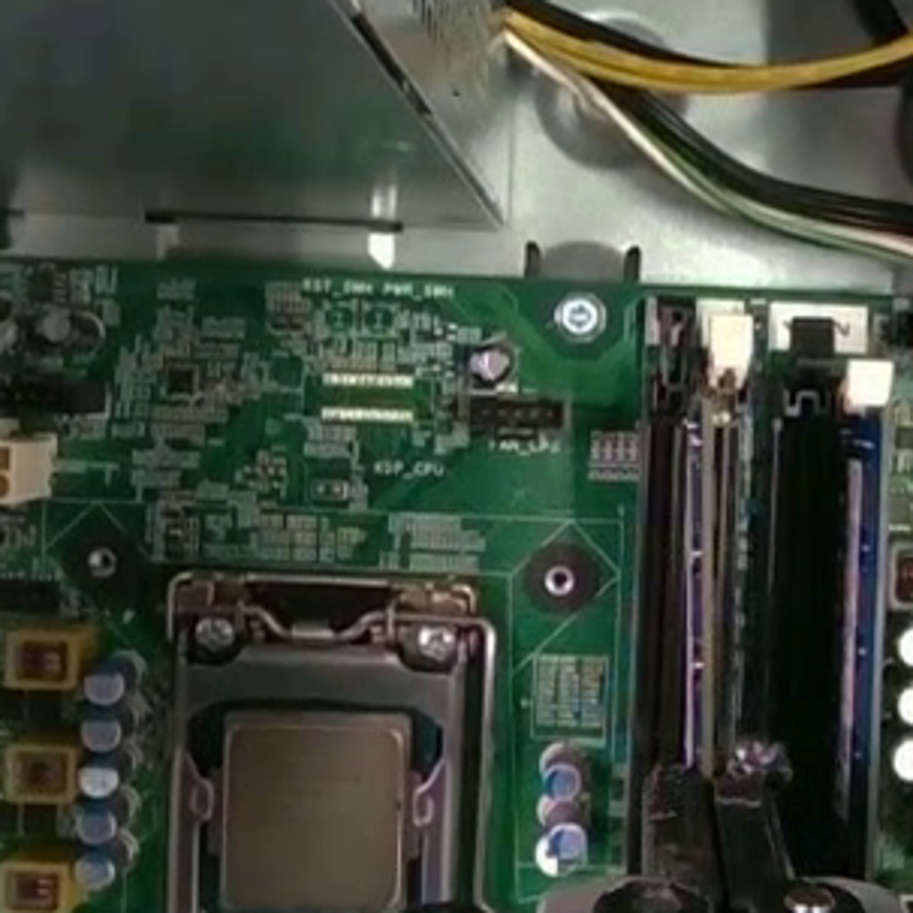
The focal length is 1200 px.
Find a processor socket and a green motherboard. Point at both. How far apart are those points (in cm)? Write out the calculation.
Processor socket: at (317, 806), depth ≈ 19.0 cm
Green motherboard: at (369, 426), depth ≈ 19.7 cm
Gap in the image plane ≈ 6.1 cm
Depth gap = 19.7 - 19.0 = 0.7 cm
Distance = sqrt(gap in the image plane^2 + depth gap^2) = sqrt(6.1^2 + 0.7^2) = 6.1 cm
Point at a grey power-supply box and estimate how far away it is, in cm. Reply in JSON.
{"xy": [40, 10], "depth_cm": 8.3}
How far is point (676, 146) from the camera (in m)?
0.189
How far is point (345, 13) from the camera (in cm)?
8.3
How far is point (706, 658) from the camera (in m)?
0.189
